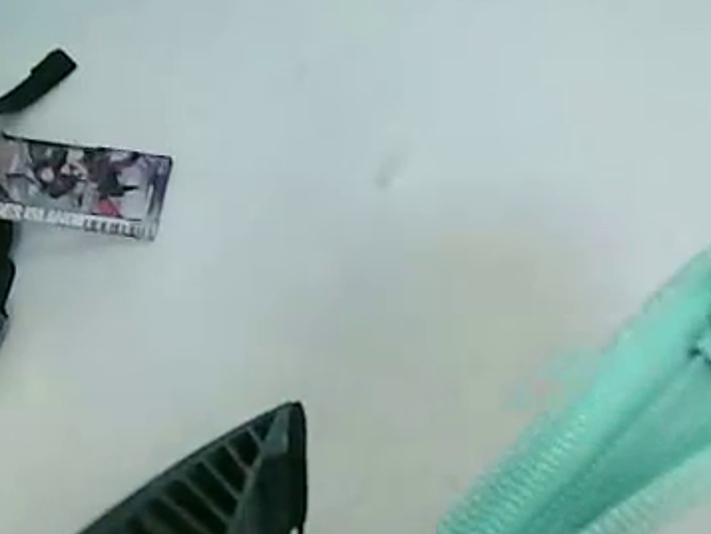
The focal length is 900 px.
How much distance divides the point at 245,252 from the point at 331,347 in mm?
73

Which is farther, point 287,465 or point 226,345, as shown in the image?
point 226,345

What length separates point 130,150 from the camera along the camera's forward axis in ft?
1.567

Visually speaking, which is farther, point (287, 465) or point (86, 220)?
point (86, 220)

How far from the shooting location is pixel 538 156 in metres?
0.399

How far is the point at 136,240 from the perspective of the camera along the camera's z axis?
468mm

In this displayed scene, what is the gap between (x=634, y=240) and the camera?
365 mm

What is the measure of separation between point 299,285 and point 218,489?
30.4 centimetres

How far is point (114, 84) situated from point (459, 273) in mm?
255

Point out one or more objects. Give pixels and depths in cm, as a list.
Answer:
- table [461,46]: 44.2 cm

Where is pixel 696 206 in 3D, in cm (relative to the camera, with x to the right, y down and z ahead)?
(13.7, -2.4, 36.0)

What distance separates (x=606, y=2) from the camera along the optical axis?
0.420 m

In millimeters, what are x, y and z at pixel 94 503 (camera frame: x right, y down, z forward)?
(-119, 108, 409)

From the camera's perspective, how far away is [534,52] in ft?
1.390

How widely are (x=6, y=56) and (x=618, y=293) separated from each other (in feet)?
1.373

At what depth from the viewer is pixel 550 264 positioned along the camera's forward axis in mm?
374

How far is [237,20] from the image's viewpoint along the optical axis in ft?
1.668

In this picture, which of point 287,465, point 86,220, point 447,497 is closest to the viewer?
point 287,465
